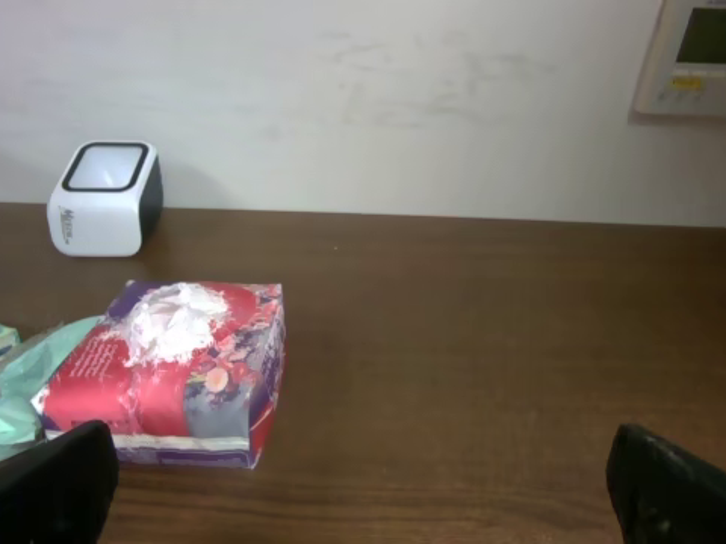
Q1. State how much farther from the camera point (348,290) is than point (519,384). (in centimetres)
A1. 10.5 centimeters

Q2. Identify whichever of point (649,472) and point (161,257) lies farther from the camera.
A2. point (161,257)

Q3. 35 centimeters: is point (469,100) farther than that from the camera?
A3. yes

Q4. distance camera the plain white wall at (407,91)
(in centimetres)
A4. 55.6 centimeters

